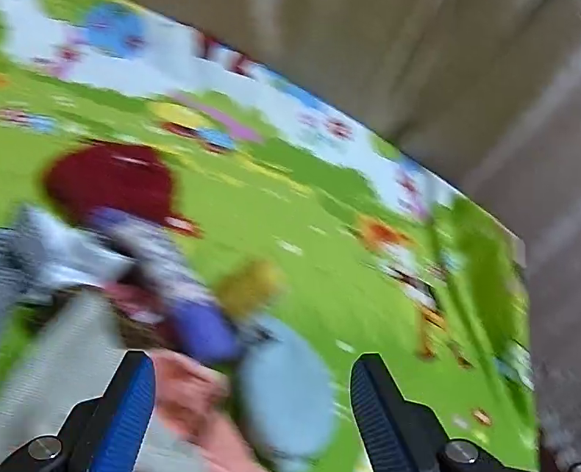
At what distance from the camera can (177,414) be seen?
25.2 cm

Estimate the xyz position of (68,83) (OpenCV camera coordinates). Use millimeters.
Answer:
(-258, -182, 466)

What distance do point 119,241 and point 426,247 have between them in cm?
54.0

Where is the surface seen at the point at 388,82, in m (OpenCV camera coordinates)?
(0.167, -0.254, 0.716)

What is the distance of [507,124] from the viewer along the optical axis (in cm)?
73.1

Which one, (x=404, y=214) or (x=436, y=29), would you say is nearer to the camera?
(x=436, y=29)

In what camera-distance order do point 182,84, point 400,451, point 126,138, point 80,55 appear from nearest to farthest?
point 400,451 < point 126,138 < point 80,55 < point 182,84

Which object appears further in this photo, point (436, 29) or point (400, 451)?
point (436, 29)

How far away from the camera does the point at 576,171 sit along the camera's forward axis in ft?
2.437

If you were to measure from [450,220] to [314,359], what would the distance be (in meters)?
0.477

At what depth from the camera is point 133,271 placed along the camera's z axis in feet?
0.912

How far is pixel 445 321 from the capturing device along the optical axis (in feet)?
1.909

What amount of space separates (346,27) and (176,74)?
0.263 metres

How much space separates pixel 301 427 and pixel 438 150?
652mm

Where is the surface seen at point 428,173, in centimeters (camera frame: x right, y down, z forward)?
(25.9, -11.7, 81.7)

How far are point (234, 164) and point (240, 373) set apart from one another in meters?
0.312

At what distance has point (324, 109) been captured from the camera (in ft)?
2.462

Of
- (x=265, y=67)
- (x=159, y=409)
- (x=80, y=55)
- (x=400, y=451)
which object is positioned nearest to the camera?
(x=400, y=451)

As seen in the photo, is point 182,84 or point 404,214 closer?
point 182,84

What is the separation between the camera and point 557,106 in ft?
2.245

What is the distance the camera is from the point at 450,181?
84.4 cm

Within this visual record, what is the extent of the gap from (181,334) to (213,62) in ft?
1.634

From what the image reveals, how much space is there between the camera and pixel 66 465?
0.069m
